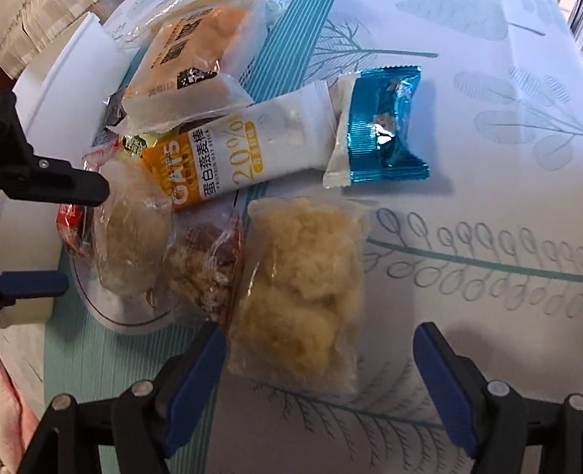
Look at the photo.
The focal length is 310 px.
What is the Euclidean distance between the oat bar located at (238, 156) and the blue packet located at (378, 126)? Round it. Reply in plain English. The oat bar located at (238, 156) and the blue packet located at (378, 126) sit about 0.07 m from each other.
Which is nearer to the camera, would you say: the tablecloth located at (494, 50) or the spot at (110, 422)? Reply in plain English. Of the tablecloth located at (494, 50) and the spot at (110, 422), the shallower in depth is the spot at (110, 422).
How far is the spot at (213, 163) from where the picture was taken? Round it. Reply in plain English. In this image, the depth of the spot at (213, 163) is roughly 0.16 m.
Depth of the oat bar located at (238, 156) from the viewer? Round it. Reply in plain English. Measured from the camera, the oat bar located at (238, 156) is 0.16 m away.
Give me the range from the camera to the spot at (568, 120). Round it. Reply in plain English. The spot at (568, 120) sits 0.12 m from the camera.
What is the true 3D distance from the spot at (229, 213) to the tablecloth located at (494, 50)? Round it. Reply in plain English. The segment joining the spot at (229, 213) and the tablecloth located at (494, 50) has a length of 0.21 m.
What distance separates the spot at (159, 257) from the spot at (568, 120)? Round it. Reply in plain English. The distance from the spot at (159, 257) to the spot at (568, 120) is 0.25 m.
